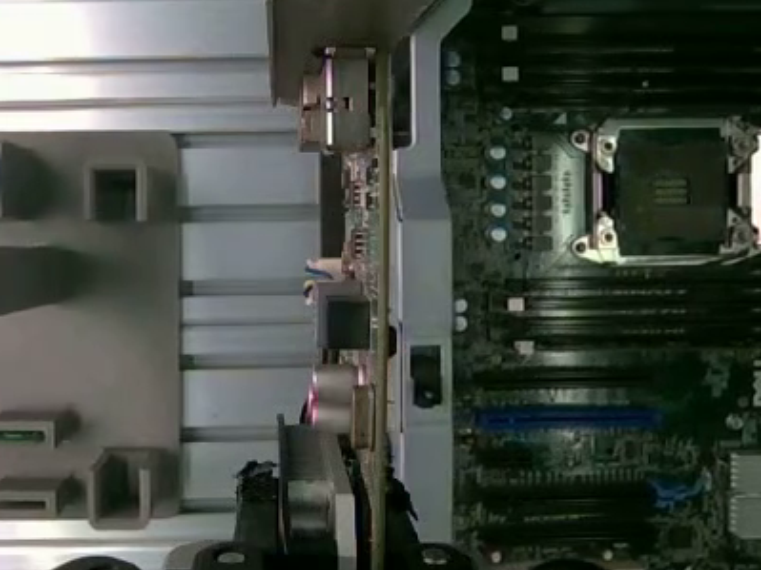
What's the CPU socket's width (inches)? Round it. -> Roughly 3 in.
